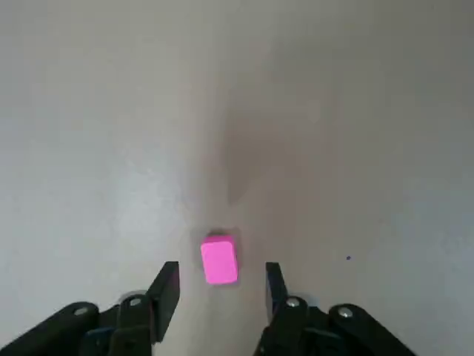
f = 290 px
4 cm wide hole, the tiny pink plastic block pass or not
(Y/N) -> Y.
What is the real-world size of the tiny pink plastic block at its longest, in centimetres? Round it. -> 4
